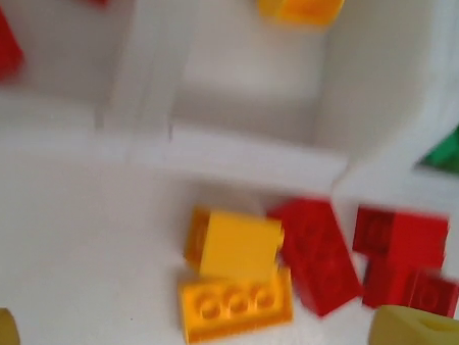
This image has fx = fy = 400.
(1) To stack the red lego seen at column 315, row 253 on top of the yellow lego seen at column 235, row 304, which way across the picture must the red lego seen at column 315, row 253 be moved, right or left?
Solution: left
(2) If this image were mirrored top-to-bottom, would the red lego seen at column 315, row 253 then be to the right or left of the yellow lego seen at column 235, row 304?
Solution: right
